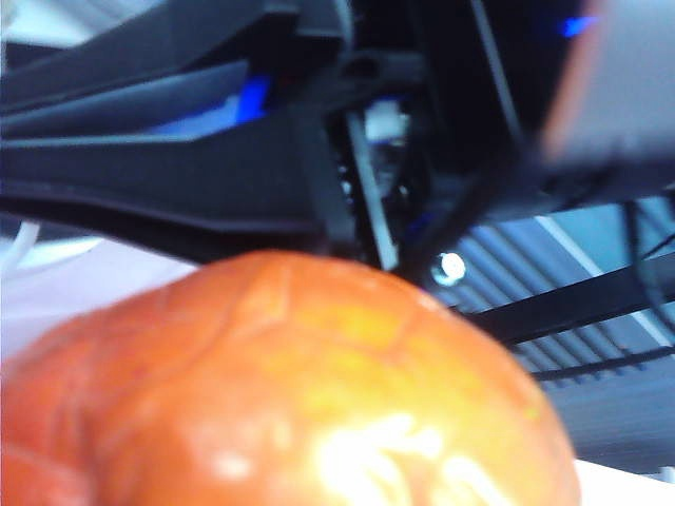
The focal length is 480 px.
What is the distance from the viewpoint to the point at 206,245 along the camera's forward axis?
0.094 meters

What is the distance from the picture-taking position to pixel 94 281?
0.416 meters

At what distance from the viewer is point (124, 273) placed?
0.435 m

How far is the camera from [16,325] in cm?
37.0

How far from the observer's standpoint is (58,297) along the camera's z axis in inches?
15.53
